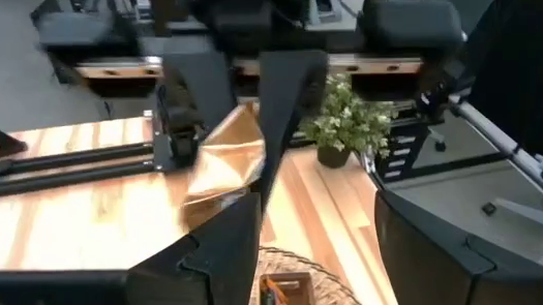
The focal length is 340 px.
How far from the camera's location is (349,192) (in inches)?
26.30

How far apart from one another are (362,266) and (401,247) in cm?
50.8

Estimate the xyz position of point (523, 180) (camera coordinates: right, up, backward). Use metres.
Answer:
(1.497, -0.166, -1.892)

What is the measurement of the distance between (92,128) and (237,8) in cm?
73.6

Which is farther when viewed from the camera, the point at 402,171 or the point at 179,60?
the point at 402,171

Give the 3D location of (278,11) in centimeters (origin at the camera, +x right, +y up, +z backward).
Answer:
(0.3, 6.5, -15.4)

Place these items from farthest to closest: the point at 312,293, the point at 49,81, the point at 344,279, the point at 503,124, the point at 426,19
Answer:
the point at 49,81 → the point at 503,124 → the point at 344,279 → the point at 312,293 → the point at 426,19

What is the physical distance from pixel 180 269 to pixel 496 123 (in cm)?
267.2

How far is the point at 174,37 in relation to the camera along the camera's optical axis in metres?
0.154

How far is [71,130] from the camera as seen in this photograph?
0.772 metres

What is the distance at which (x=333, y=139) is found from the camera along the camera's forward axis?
0.590 meters

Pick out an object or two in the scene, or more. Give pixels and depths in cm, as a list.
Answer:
- sachet (221,168): 11.7 cm

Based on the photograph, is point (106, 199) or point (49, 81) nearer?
point (106, 199)

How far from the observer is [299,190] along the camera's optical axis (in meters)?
0.667

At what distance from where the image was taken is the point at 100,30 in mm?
153

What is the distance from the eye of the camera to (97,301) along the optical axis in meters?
0.036

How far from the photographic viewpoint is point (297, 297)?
480 mm

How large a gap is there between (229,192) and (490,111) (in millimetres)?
2639
